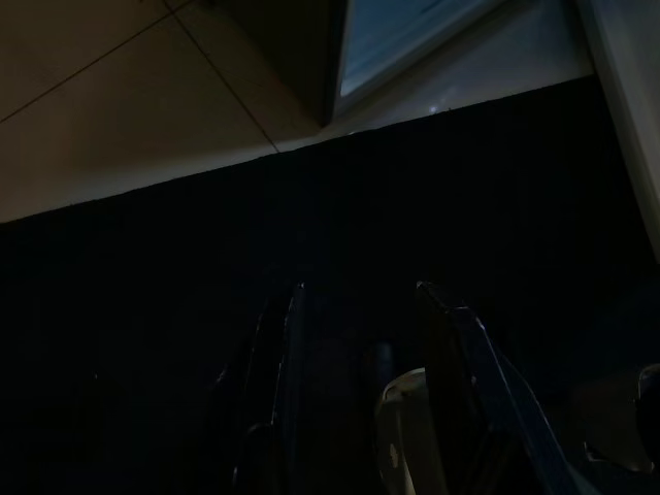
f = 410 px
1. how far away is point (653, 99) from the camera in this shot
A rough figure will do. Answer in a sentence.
Along the camera's viewing axis, point (653, 99) is 631 mm out.
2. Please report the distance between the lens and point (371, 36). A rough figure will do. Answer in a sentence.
From the lens, point (371, 36) is about 539 mm away.
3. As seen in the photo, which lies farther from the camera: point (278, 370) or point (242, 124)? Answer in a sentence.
Between point (242, 124) and point (278, 370), the one that lies farther from the camera is point (242, 124).
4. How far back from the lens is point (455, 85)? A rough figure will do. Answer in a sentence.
The depth of point (455, 85) is 664 mm.
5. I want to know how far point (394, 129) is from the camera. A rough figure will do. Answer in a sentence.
Point (394, 129) has a depth from the camera of 646 mm.
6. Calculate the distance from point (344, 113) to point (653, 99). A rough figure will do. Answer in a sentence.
The real-world distance between point (344, 113) and point (653, 99) is approximately 481 mm.
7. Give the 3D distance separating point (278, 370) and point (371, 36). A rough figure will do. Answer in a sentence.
Point (371, 36) lies at a distance from point (278, 370) of about 558 mm.
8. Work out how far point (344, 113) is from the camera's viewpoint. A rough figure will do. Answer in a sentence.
Along the camera's viewing axis, point (344, 113) is 643 mm out.
